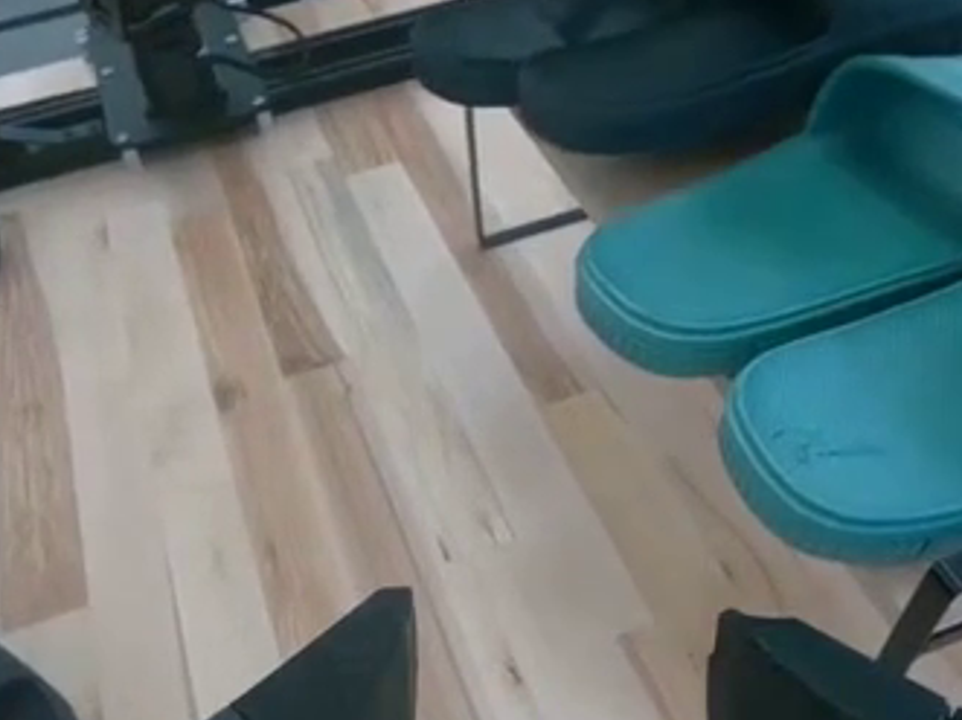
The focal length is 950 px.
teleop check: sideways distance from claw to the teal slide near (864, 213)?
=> right 14.1 centimetres
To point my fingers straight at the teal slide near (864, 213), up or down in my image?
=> up
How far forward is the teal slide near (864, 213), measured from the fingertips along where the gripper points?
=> about 28.0 centimetres
